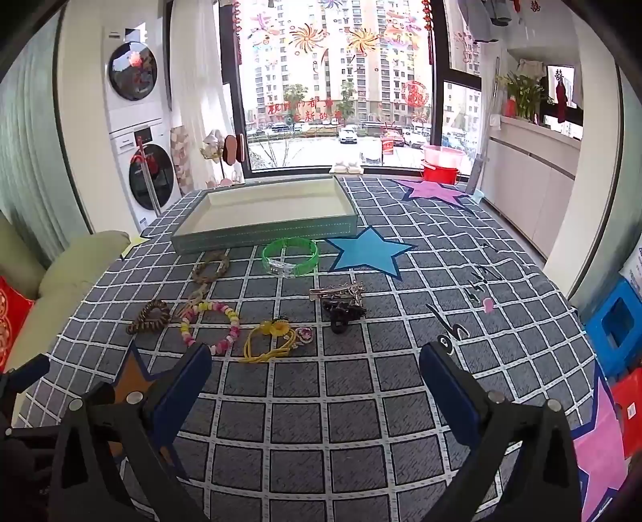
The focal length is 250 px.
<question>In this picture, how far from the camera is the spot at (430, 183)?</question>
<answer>56.3 cm</answer>
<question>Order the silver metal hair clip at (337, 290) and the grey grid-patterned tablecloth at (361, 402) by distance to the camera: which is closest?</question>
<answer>The grey grid-patterned tablecloth</answer>
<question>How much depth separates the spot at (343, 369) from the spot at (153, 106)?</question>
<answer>100.1 cm</answer>
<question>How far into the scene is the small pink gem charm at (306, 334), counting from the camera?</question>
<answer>22.1 cm</answer>
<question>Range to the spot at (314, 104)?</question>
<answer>173.2 cm</answer>
